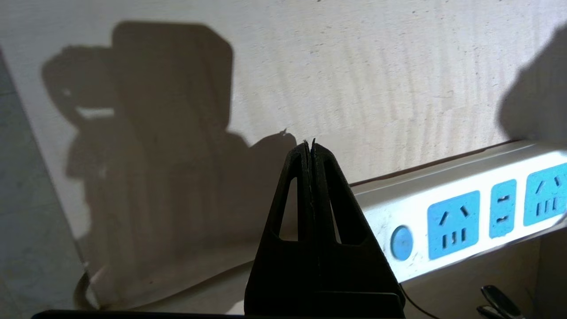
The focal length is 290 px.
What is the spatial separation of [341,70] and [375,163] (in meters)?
0.063

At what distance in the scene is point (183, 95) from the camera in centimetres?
14.3

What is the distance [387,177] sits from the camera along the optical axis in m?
0.189

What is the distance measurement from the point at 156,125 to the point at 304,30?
0.093 m

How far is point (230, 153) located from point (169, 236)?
5.7cm

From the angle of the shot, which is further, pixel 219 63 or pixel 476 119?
pixel 476 119

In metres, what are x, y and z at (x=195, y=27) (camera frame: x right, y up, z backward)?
(-0.043, 0.066, -0.138)

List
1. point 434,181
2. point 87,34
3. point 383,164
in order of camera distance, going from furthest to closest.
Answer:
1. point 383,164
2. point 434,181
3. point 87,34

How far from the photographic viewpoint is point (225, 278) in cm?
16.3

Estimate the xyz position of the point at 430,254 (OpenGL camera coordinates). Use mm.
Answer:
(82, -51, -163)

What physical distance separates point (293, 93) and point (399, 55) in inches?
2.86

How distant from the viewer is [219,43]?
0.143 metres

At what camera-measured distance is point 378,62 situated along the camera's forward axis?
0.174m

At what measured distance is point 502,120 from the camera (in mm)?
207

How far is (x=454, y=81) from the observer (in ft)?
0.626

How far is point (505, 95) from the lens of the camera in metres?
0.202

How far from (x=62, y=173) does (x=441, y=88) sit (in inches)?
8.76

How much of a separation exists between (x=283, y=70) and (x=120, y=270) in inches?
5.48

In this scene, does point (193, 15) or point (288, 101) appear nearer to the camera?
point (193, 15)

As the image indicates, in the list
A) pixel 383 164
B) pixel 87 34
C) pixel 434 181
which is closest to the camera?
pixel 87 34

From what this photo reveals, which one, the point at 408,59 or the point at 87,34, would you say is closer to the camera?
the point at 87,34

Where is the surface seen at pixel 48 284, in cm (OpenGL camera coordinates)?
(-70.1, -35.6, -85.2)

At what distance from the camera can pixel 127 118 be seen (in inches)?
5.52
